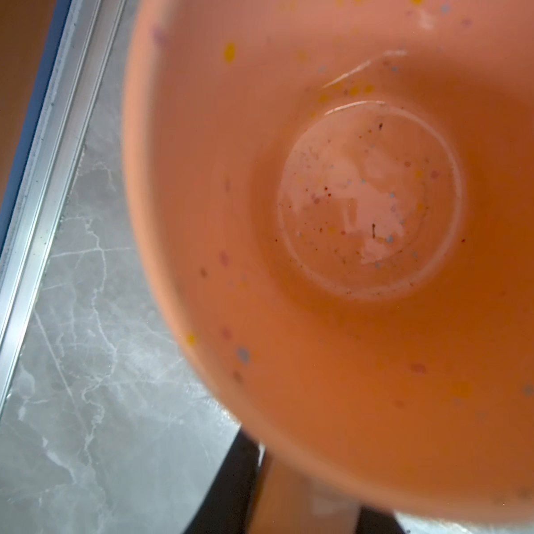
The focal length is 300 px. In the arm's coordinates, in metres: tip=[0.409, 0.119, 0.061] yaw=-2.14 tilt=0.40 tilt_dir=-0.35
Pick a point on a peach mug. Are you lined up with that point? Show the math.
Peach mug: at (385, 232)
Going straight down, the gripper lands at: (299, 369)
Error right in the image ≈ 0.035 m
Error up in the image ≈ 0.059 m
Image right, in the arm's axes = (cos(yaw), sin(yaw)) = (cos(-2.14), sin(-2.14)) = (-0.539, -0.842)
Image up, in the arm's axes = (-sin(yaw), cos(yaw)) = (0.842, -0.539)
Move = error right * image right + error up * image up = 0.035 * (-0.539, -0.842) + 0.059 * (0.842, -0.539) = (0.031, -0.061) m
New position = tip + move = (0.409, 0.119) + (0.031, -0.061) = (0.440, 0.058) m
Length of the move = sqrt(0.031^2 + (-0.061)^2) = 0.068 m
Lined up (within 0.02 m)? 0.068 >= 0.02, so no
